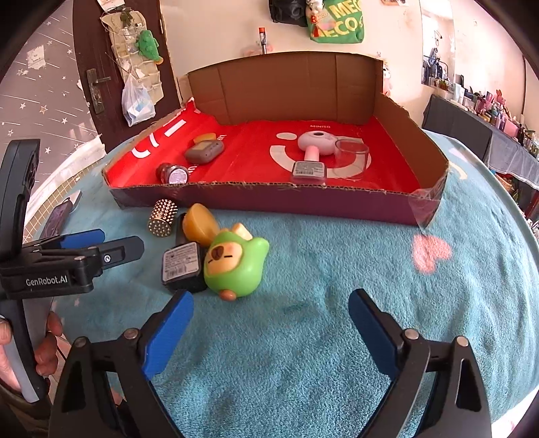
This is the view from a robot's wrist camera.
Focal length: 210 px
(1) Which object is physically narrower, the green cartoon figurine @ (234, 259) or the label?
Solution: the label
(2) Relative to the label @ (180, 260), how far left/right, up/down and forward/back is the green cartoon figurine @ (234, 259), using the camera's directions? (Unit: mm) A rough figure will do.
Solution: right by 44 millimeters / up by 5 millimeters / back by 19 millimeters
